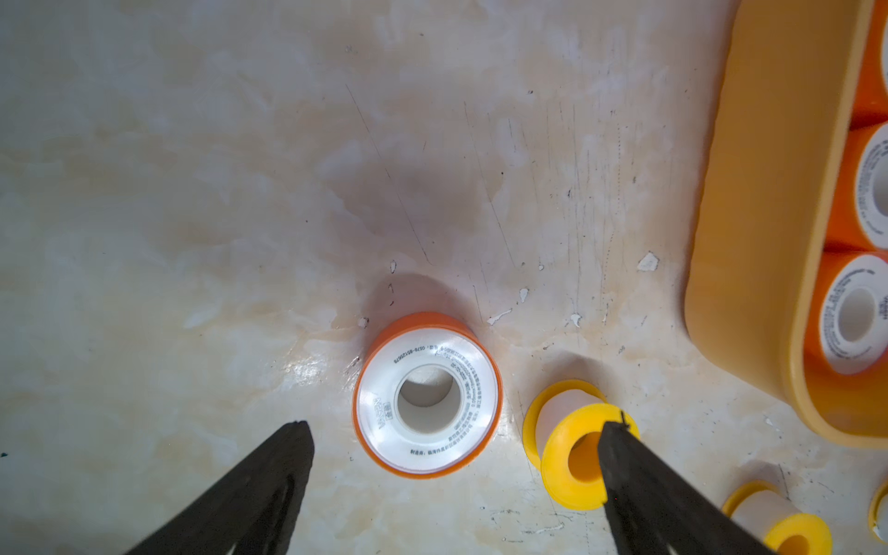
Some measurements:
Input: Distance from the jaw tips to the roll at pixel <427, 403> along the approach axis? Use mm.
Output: ~57 millimeters
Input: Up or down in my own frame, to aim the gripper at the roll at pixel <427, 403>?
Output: down
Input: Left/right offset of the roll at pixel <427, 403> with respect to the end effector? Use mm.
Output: 11 millimeters left
